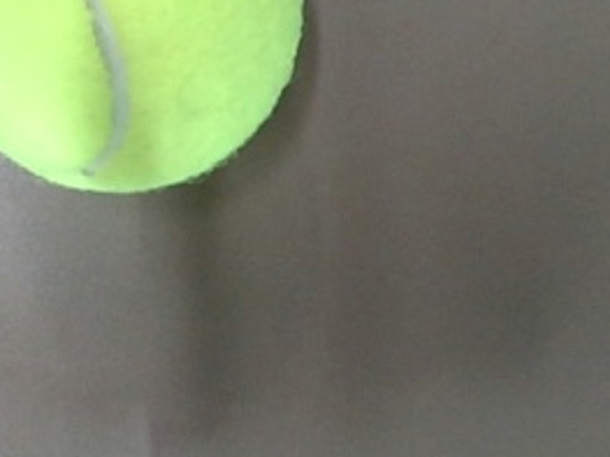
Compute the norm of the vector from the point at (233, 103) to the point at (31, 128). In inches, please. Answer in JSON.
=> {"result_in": 1.3}
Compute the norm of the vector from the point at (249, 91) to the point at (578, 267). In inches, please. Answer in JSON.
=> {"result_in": 4.3}
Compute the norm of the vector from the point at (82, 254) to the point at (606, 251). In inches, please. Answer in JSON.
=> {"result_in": 4.7}
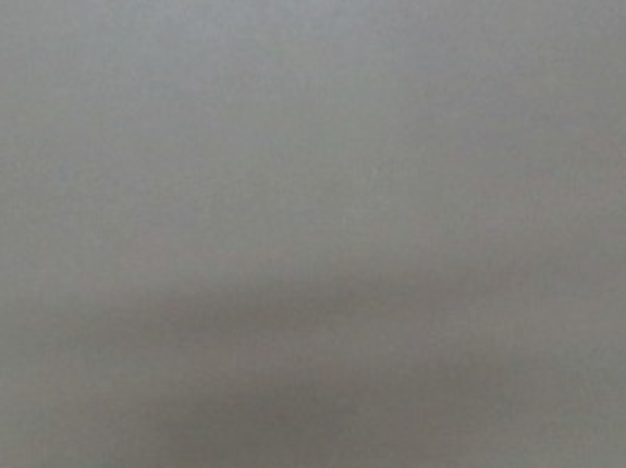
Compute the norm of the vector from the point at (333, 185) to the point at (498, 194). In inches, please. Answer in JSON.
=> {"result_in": 4.4}
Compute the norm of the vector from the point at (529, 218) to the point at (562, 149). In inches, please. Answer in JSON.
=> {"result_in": 2.1}
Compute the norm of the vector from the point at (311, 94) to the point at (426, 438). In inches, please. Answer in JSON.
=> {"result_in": 9.9}
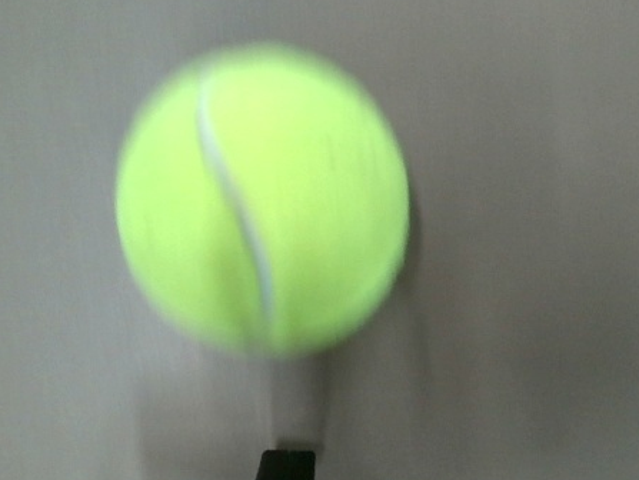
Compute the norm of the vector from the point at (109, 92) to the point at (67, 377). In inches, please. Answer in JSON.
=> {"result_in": 3.3}
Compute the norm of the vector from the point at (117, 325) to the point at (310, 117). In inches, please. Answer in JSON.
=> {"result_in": 3.2}
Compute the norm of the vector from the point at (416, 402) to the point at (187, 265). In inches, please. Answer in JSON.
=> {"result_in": 3.1}
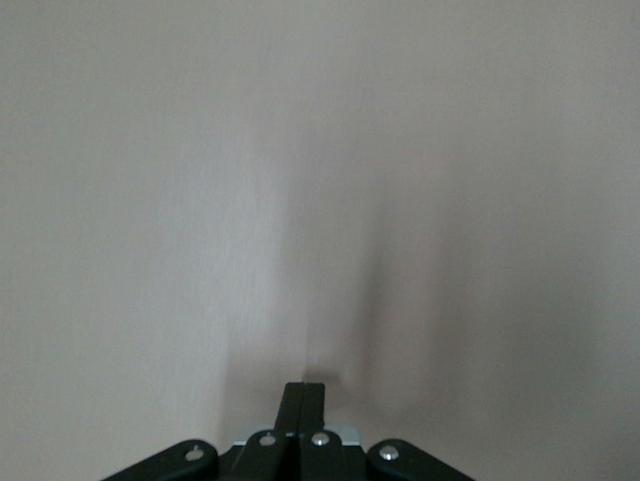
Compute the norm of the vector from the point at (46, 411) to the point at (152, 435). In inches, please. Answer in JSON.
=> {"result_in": 1.8}
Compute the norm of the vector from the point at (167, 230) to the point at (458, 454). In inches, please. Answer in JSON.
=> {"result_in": 5.9}
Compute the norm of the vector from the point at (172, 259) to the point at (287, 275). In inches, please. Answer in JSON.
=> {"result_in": 1.9}
